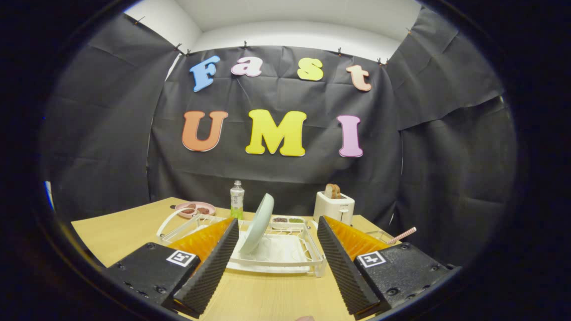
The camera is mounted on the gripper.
The depth of the spot at 359,87 is 98.2cm.
The segment joining the spot at 351,205 and the spot at 411,167 has a length of 63.9cm.
Relative to the camera, the spot at 389,201 sits at a depth of 92.3cm.
The depth at the spot at 276,201 is 91.1cm.
